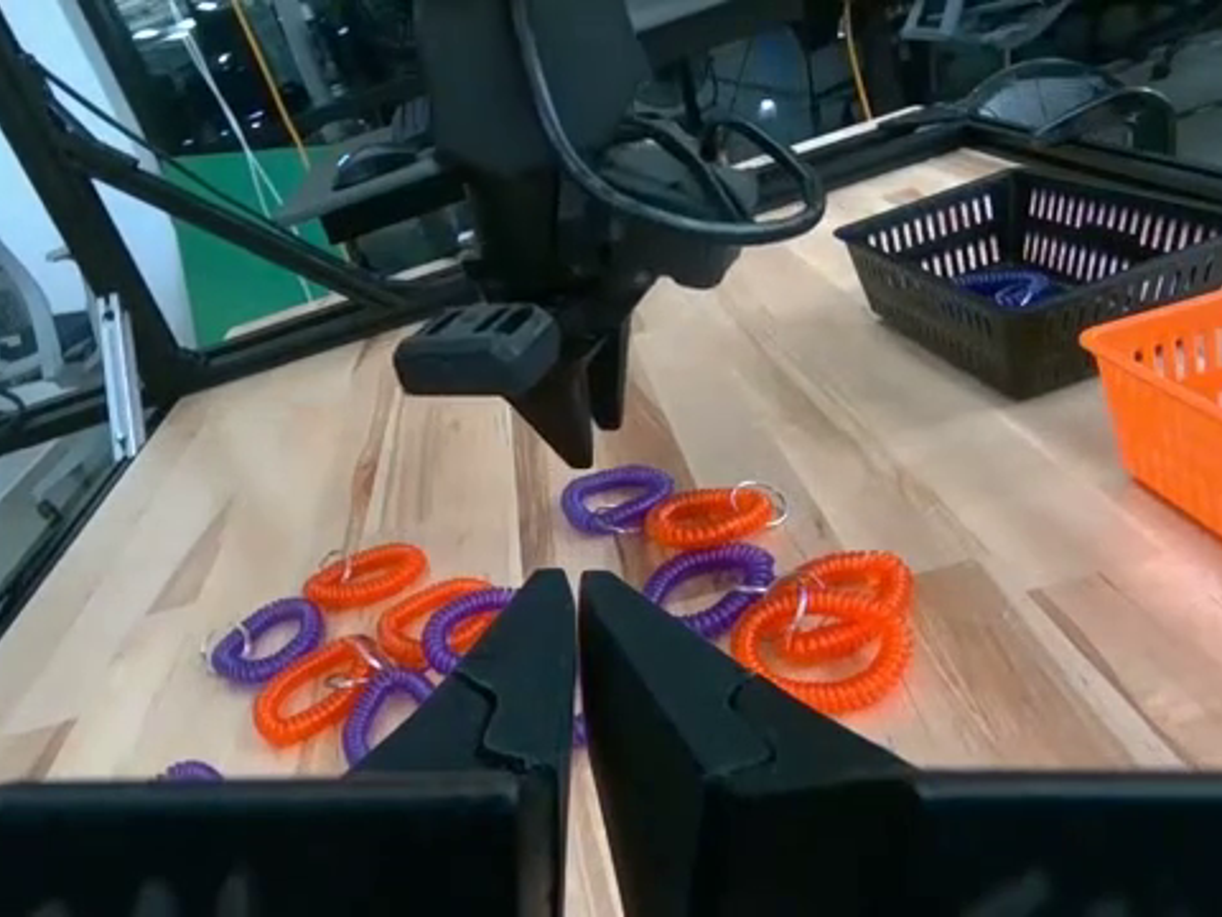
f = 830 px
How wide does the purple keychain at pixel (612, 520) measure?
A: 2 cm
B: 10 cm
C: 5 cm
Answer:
C: 5 cm
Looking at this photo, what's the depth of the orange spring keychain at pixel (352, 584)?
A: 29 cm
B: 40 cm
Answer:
B: 40 cm
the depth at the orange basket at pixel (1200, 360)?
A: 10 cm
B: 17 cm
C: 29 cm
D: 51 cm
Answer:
C: 29 cm
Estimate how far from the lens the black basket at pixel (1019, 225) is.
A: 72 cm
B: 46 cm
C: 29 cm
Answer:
B: 46 cm
